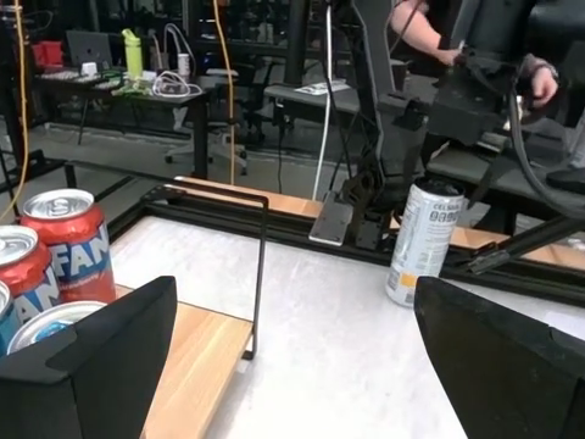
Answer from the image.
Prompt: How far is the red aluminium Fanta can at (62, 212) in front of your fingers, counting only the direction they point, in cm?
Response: around 19.1 cm

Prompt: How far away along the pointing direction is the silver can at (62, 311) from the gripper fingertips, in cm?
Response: around 6.8 cm

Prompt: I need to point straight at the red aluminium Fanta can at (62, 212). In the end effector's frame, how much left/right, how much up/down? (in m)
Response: left 0.161 m / down 0.041 m

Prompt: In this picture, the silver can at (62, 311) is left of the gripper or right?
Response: left

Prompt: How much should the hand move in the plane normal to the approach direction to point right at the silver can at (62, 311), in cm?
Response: left 10.5 cm / down 5.0 cm

